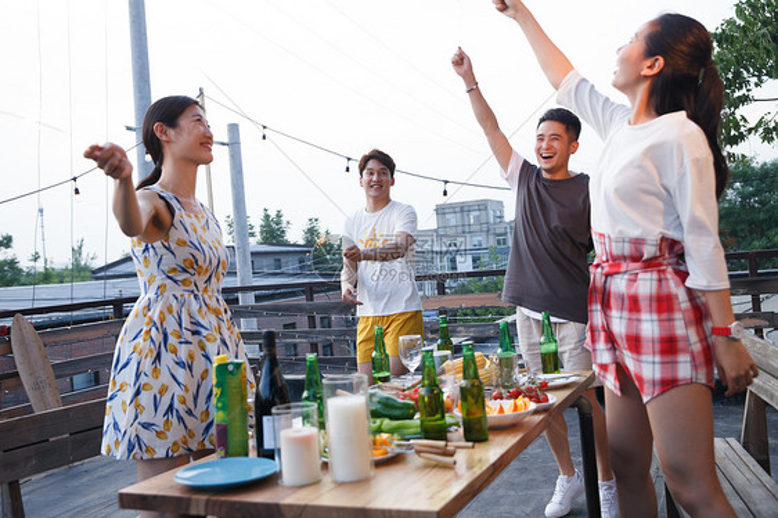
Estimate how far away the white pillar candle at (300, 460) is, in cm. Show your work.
Endpoints: (300, 427), (300, 486)
True span ≈ 10.1 cm
Span in pixels = 486 - 427 = 59 px
Focal length ≈ 630 px
Depth = focal length * true span / span in pixels = 630 * 10.1 / 59 = 107.8 cm
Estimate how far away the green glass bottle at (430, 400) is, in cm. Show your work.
Endpoints: (426, 348), (434, 440)
True span ≈ 18.7 cm
Span in pixels = sqrt((434 - 426)^2 + (440 - 348)^2) = 92 px
Depth = focal length * true span / span in pixels = 630 * 18.7 / 92 = 128.1 cm
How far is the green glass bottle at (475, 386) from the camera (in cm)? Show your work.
Endpoints: (467, 343), (476, 442)
True span ≈ 20.4 cm
Span in pixels = sqrt((476 - 467)^2 + (442 - 343)^2) = 99 px
Depth = focal length * true span / span in pixels = 630 * 20.4 / 99 = 129.8 cm
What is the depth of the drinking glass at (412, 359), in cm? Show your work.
Endpoints: (411, 334), (411, 378)
True span ≈ 12.5 cm
Span in pixels = 378 - 334 = 44 px
Depth = focal length * true span / span in pixels = 630 * 12.5 / 44 = 179.0 cm
